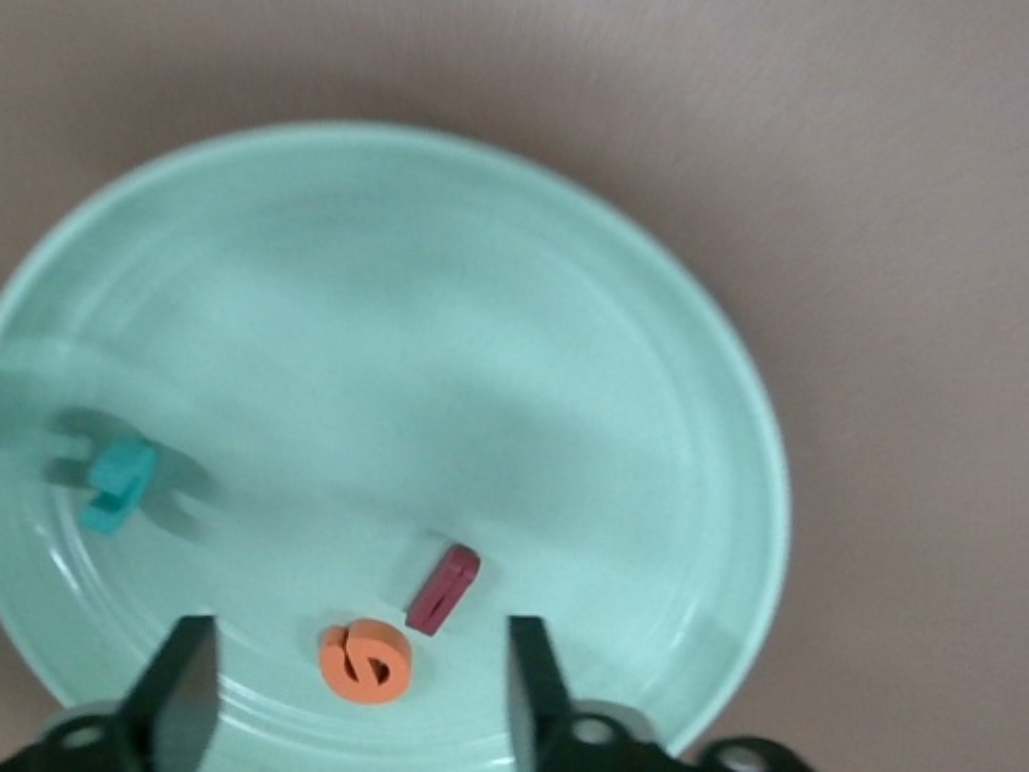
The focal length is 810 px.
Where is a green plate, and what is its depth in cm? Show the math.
Pixel: (389, 345)
Endpoints: (10, 634), (724, 319)
Span in the image = sqrt((724 - 10)**2 + (634 - 319)**2) = 780 px
True span ~ 19.3 cm
Depth = focal length * true span / span in the image = 810 * 19.3 / 780 = 20.0 cm
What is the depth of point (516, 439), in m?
0.202
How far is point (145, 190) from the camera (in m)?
0.168
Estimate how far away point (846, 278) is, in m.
0.185
